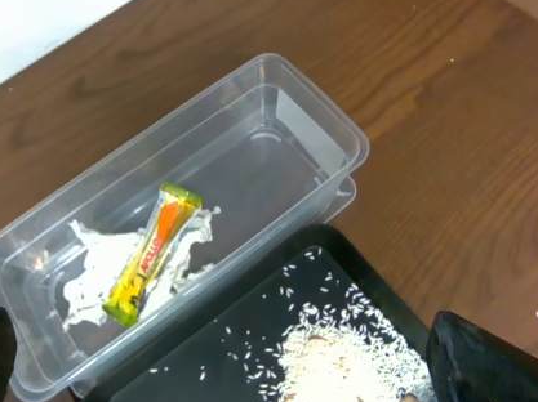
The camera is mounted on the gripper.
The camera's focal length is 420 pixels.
Operator: Measure the gap from the fingertips to the wrapper located at (x=150, y=254). No need to be exact.
Robot: I'd put it at 30 cm.
Operator: what depth is the black tray located at (x=232, y=338) at
No need to be exact.
Robot: Somewhere near 38 cm.
Operator: Looking at the gripper, is the black tray located at (x=232, y=338) off to its left or its right?
Robot: Right for the black tray located at (x=232, y=338).
